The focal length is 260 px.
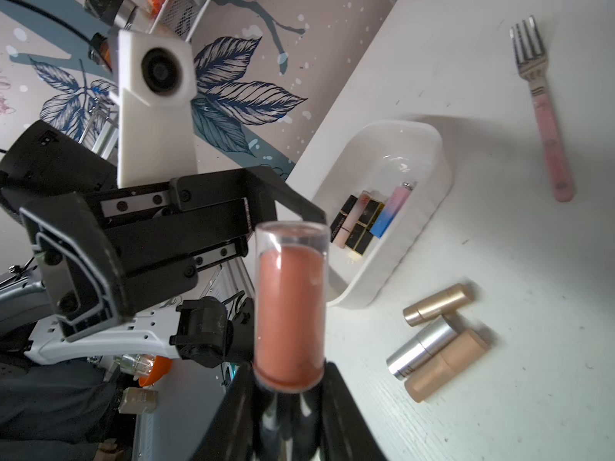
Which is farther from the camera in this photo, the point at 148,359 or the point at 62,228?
the point at 148,359

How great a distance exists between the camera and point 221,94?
57.0 centimetres

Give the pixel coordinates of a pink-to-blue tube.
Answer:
(391, 211)

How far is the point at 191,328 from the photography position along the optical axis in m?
0.38

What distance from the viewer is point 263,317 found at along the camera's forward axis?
76 millimetres

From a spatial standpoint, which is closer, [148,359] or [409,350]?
[409,350]

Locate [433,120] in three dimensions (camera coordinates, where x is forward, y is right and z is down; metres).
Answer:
(0.393, 0.180, -0.150)

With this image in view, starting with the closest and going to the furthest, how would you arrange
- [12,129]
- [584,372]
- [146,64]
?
[146,64] < [584,372] < [12,129]

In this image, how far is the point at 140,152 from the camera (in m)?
0.15

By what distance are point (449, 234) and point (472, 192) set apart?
0.05m

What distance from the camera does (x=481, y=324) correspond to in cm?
26.0

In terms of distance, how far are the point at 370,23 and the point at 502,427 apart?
762 millimetres

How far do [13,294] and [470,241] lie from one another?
0.47 meters

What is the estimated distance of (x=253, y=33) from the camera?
55.3 centimetres

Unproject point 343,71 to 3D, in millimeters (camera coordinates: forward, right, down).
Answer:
(674, 89, -382)

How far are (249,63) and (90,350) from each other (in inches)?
23.04

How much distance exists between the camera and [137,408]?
0.64 metres

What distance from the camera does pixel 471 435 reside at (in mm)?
234
